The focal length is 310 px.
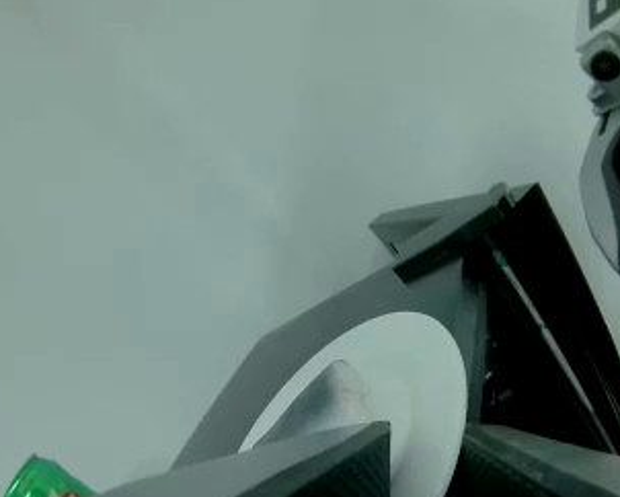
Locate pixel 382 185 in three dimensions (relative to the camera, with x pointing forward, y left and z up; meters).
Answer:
(0.553, -0.128, 0.116)

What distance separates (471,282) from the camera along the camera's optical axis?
16.7 cm

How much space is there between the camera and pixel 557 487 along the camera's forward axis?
0.147 ft

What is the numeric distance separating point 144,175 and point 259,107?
25.8 cm

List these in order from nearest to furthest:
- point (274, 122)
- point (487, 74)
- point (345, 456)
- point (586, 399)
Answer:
point (345, 456) → point (586, 399) → point (487, 74) → point (274, 122)

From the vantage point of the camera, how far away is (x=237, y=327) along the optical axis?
1.892 ft

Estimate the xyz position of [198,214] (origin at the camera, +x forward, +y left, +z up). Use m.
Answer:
(0.644, 0.224, 0.068)

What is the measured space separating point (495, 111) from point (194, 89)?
1.806 feet

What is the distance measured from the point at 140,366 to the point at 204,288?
0.191 metres

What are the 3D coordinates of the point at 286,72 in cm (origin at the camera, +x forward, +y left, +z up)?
(53.7, 5.4, 30.9)

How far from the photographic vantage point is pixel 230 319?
22.70 inches

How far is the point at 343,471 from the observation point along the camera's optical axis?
0.077 meters

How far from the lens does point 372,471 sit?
0.285ft

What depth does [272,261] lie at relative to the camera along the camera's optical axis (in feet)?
2.126

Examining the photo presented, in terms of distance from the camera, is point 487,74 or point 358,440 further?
point 487,74

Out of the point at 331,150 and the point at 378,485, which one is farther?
the point at 331,150

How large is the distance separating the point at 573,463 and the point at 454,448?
0.043 m

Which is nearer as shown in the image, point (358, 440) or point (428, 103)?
point (358, 440)

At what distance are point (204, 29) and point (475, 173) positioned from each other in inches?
22.28

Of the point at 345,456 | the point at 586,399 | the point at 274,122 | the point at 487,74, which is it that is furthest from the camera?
the point at 274,122

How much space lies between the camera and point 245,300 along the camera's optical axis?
0.631 m

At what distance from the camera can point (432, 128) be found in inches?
19.64

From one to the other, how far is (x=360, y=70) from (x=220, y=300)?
0.473 metres
